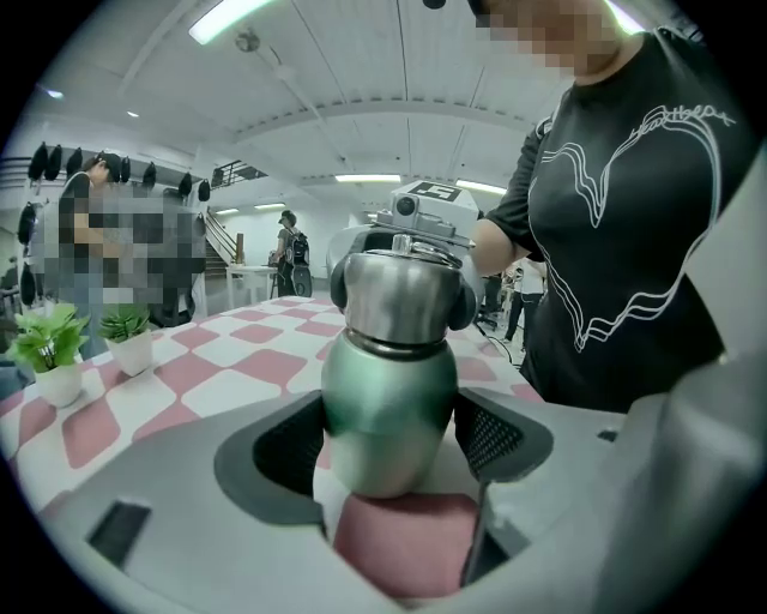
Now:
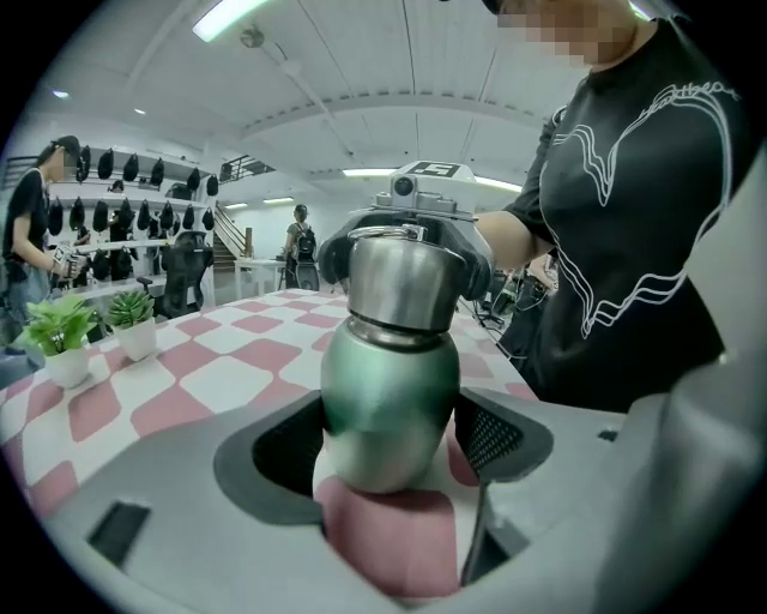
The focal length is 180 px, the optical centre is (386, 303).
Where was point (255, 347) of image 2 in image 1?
[258, 358]
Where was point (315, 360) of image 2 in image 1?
[316, 368]
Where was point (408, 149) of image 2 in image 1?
[399, 154]
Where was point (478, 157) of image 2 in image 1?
[469, 162]
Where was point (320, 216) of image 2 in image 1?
[310, 221]
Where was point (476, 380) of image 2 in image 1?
[478, 382]
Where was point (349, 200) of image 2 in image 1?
[341, 206]
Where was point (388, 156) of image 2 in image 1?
[380, 162]
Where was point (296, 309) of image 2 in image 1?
[295, 318]
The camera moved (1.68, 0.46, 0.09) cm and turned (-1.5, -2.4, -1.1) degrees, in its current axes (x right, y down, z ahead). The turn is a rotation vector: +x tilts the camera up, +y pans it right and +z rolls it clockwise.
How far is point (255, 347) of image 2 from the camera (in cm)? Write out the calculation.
In image 1: (258, 358)
Lens distortion: too large to triangulate
Estimated depth ≈ 21.6 cm
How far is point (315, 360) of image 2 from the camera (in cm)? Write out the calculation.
In image 1: (316, 368)
Lens distortion: small
Corrected for the turn = (316, 368) rotated by (1.5, 2.4, 1.1) degrees = (324, 361)
Parallax in x = 324 − 315 = 9 px, too small to triangulate
Estimated depth ≈ 21.5 cm
